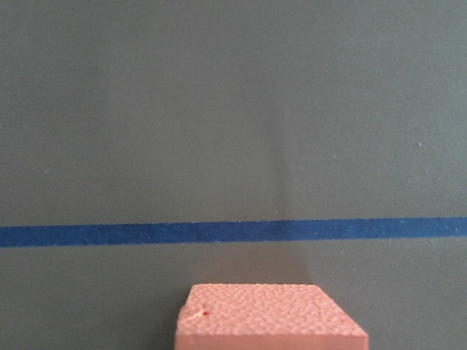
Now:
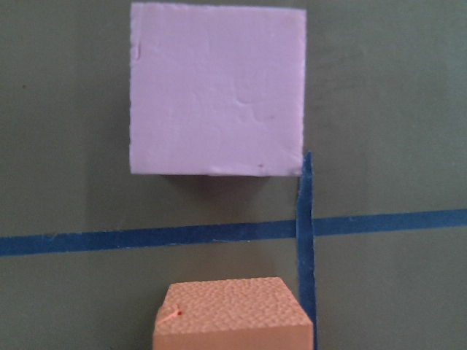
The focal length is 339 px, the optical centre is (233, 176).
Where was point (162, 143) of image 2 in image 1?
out of view
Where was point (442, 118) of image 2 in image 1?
[48, 117]
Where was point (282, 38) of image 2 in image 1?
out of view
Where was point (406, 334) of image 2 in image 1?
out of view
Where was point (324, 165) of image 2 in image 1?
out of view
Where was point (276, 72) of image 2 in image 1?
out of view
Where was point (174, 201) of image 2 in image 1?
out of view
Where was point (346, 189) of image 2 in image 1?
out of view
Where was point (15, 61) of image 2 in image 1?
out of view
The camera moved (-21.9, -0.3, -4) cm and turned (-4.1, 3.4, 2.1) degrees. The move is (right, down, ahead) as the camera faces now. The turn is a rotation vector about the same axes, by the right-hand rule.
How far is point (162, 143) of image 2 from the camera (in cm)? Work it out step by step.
In image 1: out of view, so can't triangulate
Depth ≈ 12.2 cm
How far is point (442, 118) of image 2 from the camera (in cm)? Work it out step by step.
In image 1: (48, 117)
Lens distortion: small
Corrected for the turn = (48, 117) rotated by (4.1, -3.4, -2.1) degrees = (15, 97)
Parallax in x = 15 − 442 = -427 px
Pixels from centre = 15 − 233 = -218 px
Depth = (focal length × move right − pixels from centre × move ahead) / parallax = (339 × (-21.9) − (-218) × (-4)) / (-427) = (-7424.1 − 872) / (-427) = -8296.1 / (-427) = 19.4 cm
